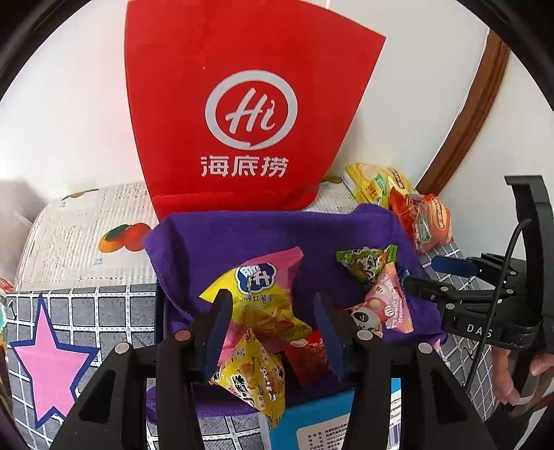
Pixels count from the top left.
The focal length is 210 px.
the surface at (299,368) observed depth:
0.17m
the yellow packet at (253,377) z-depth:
0.11m
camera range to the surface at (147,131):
0.15m
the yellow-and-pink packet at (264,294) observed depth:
0.16m
